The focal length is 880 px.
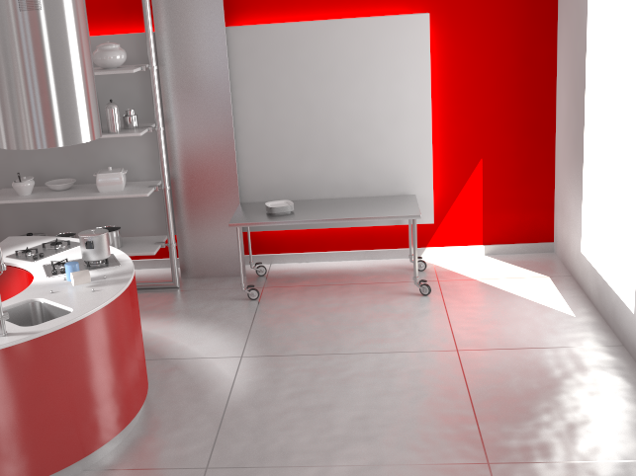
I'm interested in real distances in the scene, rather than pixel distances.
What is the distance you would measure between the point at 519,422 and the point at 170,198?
12.2ft

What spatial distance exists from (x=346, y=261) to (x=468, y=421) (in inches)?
129

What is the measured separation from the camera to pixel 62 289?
503 centimetres

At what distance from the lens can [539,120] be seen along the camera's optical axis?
782 centimetres

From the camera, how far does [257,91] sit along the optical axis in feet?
24.8

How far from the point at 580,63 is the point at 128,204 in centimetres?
401

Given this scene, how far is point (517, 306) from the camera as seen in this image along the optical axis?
6832 mm

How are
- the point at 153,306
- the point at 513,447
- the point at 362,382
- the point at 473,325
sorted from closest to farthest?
the point at 513,447 → the point at 362,382 → the point at 473,325 → the point at 153,306

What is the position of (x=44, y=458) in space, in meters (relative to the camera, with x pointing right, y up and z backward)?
(-1.43, -1.15, -4.50)

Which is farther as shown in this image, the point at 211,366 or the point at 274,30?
the point at 274,30

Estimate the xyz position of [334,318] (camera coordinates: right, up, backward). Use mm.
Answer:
(129, -625, -6798)

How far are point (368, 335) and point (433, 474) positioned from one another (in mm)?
1954

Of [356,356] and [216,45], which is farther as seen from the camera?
[216,45]

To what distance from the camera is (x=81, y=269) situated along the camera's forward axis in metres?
5.39

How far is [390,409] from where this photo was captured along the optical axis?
529cm

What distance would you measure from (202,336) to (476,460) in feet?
8.54

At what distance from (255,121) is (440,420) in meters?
3.48

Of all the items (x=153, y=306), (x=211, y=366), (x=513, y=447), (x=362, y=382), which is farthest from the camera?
(x=153, y=306)

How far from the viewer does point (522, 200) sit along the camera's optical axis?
26.3 ft

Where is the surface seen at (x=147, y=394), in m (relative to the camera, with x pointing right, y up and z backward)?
(-1.11, -1.02, -5.65)

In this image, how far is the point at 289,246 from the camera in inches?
324

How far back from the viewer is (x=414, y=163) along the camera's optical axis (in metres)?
7.67

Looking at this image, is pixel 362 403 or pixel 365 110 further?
pixel 365 110
